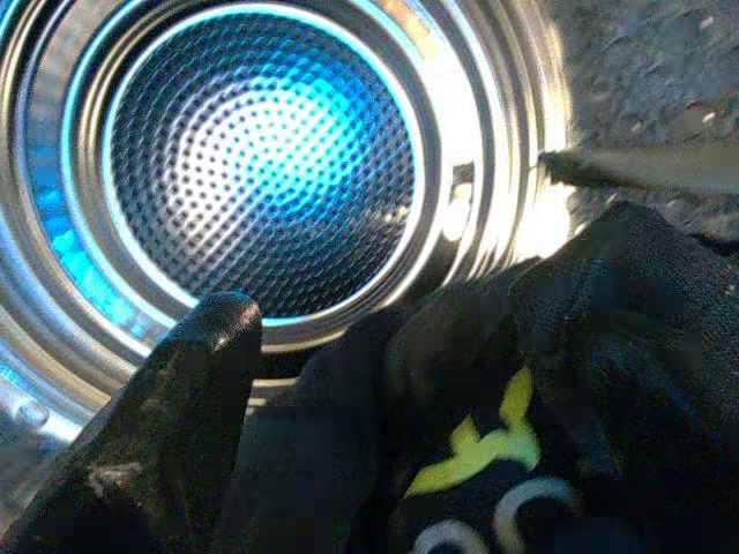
The straight-line distance between the spot at pixel x=20, y=279 and the black garment near x=599, y=382 is 18.9 inches.
Along the optical axis, the spot at pixel x=455, y=65 is offset behind the spot at pixel x=625, y=244 by 14.8 inches.
The spot at pixel x=455, y=65 lies at a distance from the spot at pixel x=199, y=209 of about 11.9 inches.
Between the black garment near x=599, y=382 and the spot at pixel x=501, y=210, the one more in the foreground is the black garment near x=599, y=382.
